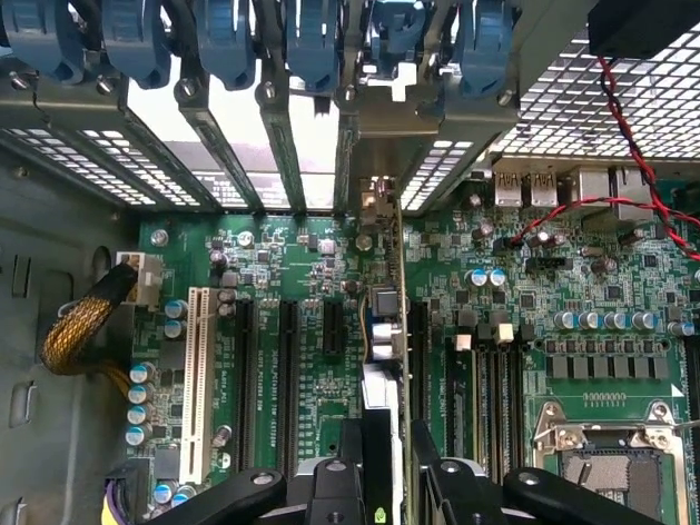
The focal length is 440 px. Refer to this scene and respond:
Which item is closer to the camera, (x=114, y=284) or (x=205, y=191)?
(x=114, y=284)

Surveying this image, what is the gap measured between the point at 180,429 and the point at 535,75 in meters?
0.20

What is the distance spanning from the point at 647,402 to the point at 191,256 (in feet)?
0.78

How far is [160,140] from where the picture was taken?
0.438 feet

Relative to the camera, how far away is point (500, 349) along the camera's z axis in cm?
21.0

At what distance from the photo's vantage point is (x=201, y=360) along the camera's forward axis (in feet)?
0.64

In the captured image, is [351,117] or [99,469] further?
[99,469]

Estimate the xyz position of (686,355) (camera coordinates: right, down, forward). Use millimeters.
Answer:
(171, 47, 220)

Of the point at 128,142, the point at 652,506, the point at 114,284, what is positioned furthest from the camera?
the point at 652,506

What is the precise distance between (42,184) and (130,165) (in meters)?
0.03

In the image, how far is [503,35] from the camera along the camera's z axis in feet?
0.33

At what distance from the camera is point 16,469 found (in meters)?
0.14

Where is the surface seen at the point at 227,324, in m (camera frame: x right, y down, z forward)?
(-0.059, 0.030, 0.209)

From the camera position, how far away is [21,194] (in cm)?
14.4

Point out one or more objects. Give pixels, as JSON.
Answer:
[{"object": "gpu", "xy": [381, 324]}]

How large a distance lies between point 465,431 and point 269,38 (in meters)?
0.18

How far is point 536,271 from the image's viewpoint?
0.22 metres

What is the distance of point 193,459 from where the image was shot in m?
0.19
